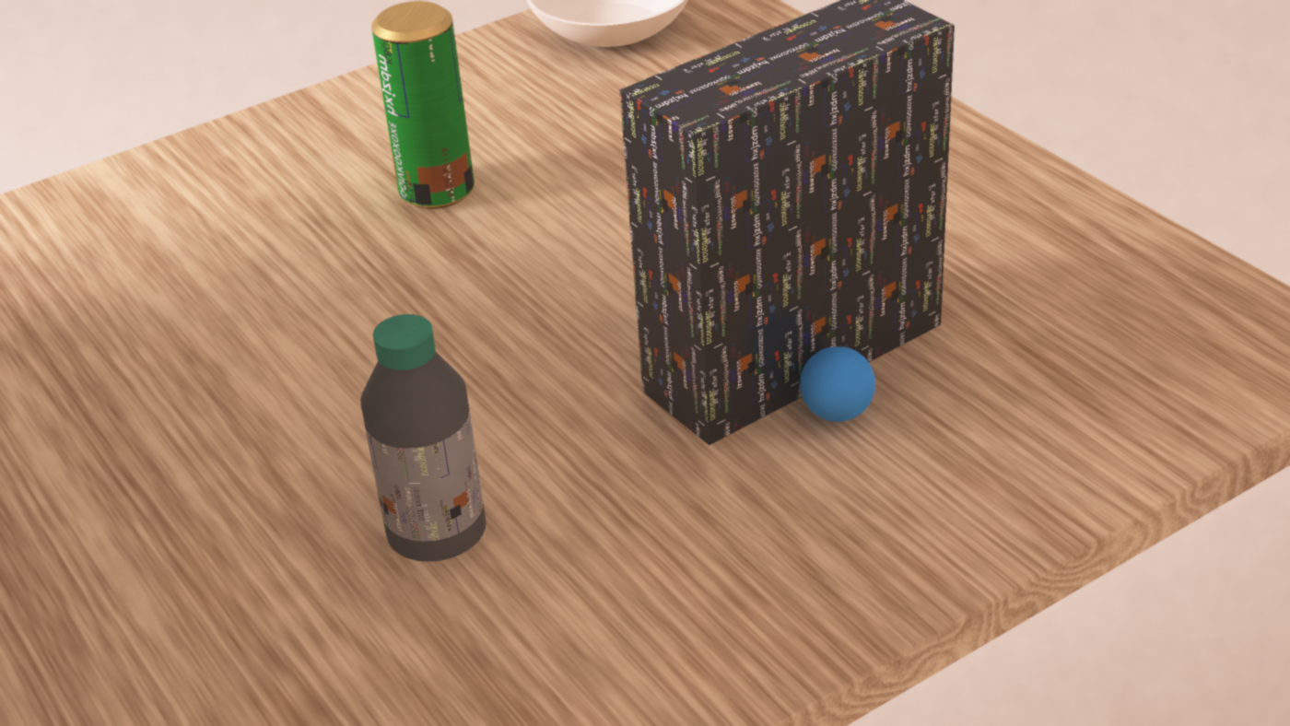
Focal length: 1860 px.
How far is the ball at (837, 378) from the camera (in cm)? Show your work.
Physical size ≈ 4.2 cm
Opposite edges: (837, 346), (837, 421)
Size in pixels = 421 − 346 = 75 px
Distance from the camera = focal length × physical size ÷ size in pixels = 1860 × 4.2 ÷ 75 = 104.2 cm
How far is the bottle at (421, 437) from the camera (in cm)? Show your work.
Physical size ≈ 5.4 cm
Opposite edges: (368, 447), (471, 428)
Size in pixels = √((471 − 368)² + (447 − 428)²) = 105 px
Distance from the camera = focal length × physical size ÷ size in pixels = 1860 × 5.4 ÷ 105 = 95.7 cm
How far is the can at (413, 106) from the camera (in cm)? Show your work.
Physical size ≈ 5.2 cm
Opposite edges: (385, 111), (463, 98)
Size in pixels = √((463 − 385)² + (111 − 98)²) = 79 px
Distance from the camera = focal length × physical size ÷ size in pixels = 1860 × 5.2 ÷ 79 = 122.4 cm
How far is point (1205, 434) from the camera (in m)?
1.03
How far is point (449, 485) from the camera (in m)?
0.96
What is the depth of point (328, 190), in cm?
130.0
